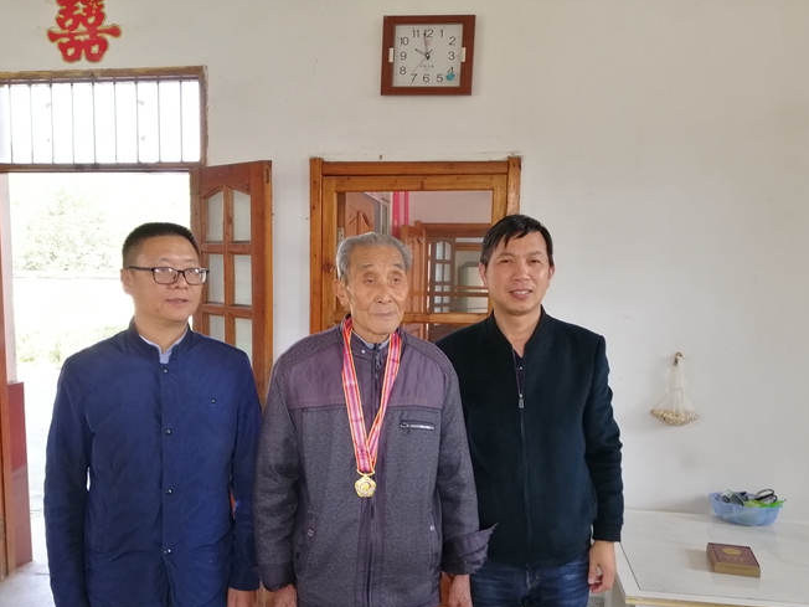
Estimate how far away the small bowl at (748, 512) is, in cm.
301.3
